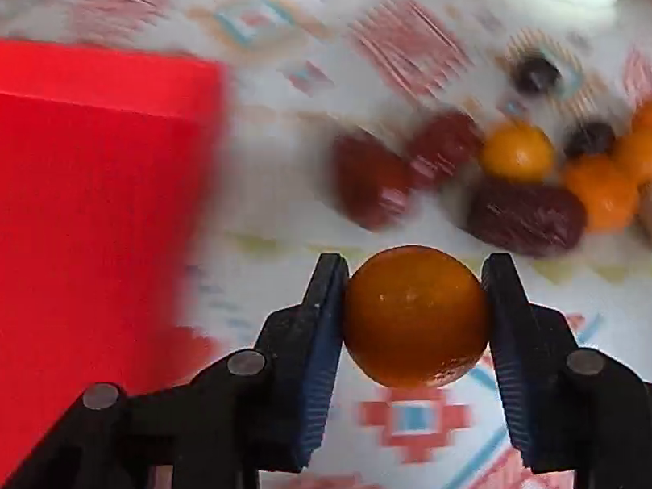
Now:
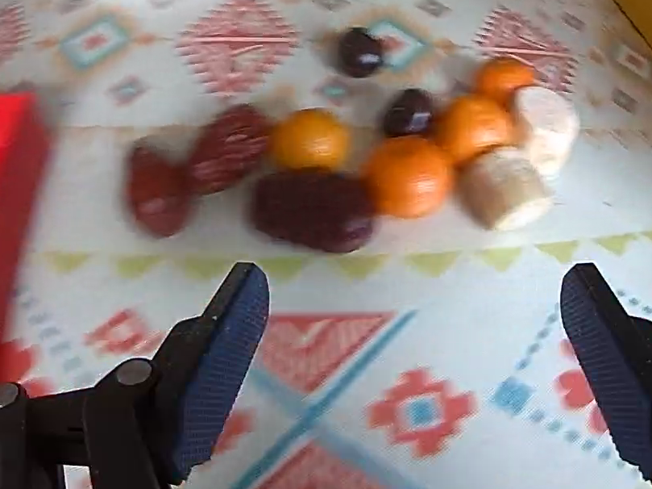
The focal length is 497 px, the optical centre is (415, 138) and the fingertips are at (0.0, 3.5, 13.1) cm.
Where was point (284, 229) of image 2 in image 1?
[498, 232]
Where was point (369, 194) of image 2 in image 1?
[583, 207]
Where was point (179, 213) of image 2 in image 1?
[406, 206]
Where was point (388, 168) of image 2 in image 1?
[589, 185]
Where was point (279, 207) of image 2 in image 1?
[494, 211]
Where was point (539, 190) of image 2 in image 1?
out of view
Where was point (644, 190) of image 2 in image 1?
out of view
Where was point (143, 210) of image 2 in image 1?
[380, 198]
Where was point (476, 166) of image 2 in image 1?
[651, 192]
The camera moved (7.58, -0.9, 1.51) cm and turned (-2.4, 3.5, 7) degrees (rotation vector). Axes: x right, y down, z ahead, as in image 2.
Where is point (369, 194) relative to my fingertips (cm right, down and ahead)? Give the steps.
In image 1: (583, 207)
Lens distortion: small
Corrected for the turn = (583, 207) rotated by (2.4, -3.5, -7) degrees = (555, 166)
Shift in x = 555 - 369 = 186 px
Pixels from centre = 555 - 415 = 140 px
Depth = (focal length * move right - pixels from centre * move ahead) / shift = (497 * 7.58 - 140 * 1.51) / 186 = (3767.26 - 211.4) / 186 = 3555.86 / 186 = 19.1 cm
Right of the camera = (x - centre x) * depth / focal length = (369 - 415) * 19.1 / 497 = -1.8 cm
Down from the camera = (y - centre y) * depth / focal length = (194 - 138) * 19.1 / 497 = 2.2 cm
Offset = (right, down, depth) - fingertips = (-1.8, 2.2, 19.1) - (0.0, 3.5, 13.1) = (-1.8, -1.3, 6.0) cm
Between the fingers? no
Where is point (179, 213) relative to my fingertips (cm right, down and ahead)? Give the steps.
In image 1: (406, 206)
Lens distortion: too large to triangulate
Depth by eye: about 16.9 cm
Right of the camera: about -8.8 cm
Down from the camera: about 2.8 cm
Offset = (right, down, depth) - fingertips = (-8.8, 2.8, 16.9) - (0.0, 3.5, 13.1) = (-8.8, -0.7, 3.8) cm
Between the fingers? no
